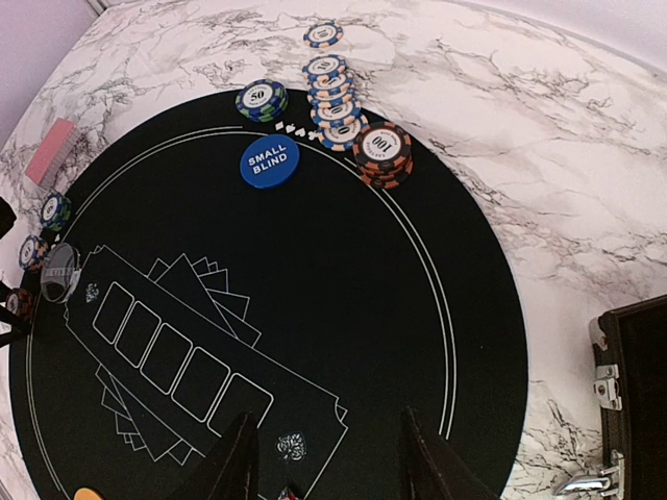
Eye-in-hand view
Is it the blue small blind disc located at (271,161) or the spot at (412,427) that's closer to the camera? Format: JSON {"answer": "spot at (412,427)"}
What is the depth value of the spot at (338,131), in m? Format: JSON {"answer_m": 0.264}
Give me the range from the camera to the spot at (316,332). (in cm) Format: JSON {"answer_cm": 22.3}
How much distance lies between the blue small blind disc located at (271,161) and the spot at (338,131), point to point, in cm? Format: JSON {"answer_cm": 5.6}
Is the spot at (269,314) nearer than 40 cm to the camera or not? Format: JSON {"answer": true}
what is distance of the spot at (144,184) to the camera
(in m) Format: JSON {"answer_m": 0.300}
